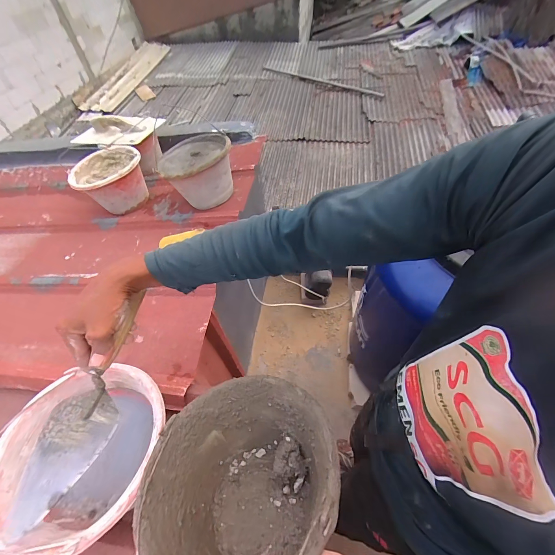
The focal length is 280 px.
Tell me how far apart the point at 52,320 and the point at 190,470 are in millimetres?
591

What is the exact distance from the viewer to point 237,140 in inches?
45.96

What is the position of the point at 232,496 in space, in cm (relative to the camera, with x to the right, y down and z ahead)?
(-7.4, 35.5, 45.3)

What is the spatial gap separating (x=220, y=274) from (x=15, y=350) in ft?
2.265

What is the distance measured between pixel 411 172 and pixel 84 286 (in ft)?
2.798

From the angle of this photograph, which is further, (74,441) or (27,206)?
(27,206)

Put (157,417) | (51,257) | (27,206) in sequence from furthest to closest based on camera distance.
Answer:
(27,206) > (51,257) > (157,417)

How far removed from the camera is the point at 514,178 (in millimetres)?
214

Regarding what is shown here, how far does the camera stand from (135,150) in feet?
3.119

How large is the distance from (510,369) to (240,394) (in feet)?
1.194

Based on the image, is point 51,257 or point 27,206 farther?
point 27,206

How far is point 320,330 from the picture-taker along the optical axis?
1.594 meters

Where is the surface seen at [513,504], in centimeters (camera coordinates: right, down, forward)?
(17.7, 17.1, 21.0)

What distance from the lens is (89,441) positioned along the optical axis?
36.8 cm

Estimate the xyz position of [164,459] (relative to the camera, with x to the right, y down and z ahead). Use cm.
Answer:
(-15.6, 25.2, 38.6)

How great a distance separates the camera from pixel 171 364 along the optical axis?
624 millimetres

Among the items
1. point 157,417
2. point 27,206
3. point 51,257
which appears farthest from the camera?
point 27,206

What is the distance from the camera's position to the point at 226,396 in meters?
0.455

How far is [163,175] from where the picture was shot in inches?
32.49

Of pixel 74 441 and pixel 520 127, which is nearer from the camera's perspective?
pixel 520 127

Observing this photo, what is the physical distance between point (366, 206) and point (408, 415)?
0.290 metres

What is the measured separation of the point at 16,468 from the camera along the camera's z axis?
41.8 cm

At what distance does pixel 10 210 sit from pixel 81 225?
43.6 cm
